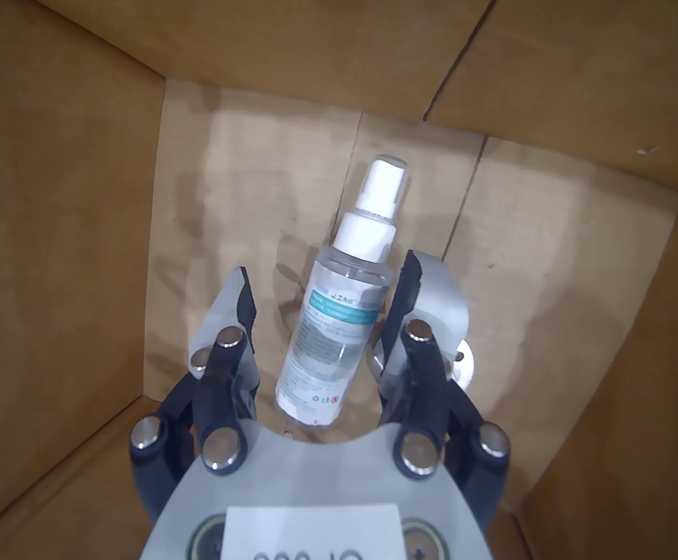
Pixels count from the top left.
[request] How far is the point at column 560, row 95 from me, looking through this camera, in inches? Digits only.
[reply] 3.3
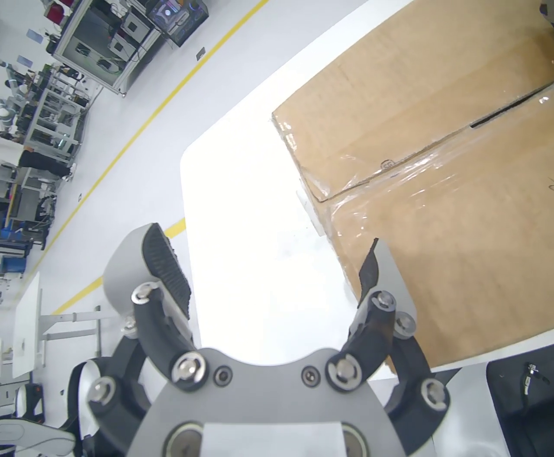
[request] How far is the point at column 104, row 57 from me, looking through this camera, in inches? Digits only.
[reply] 91.6
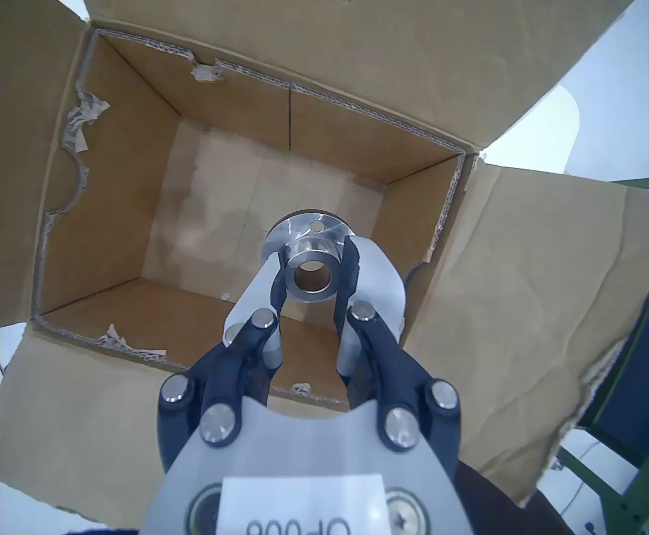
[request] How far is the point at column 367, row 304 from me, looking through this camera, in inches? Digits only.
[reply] 3.6
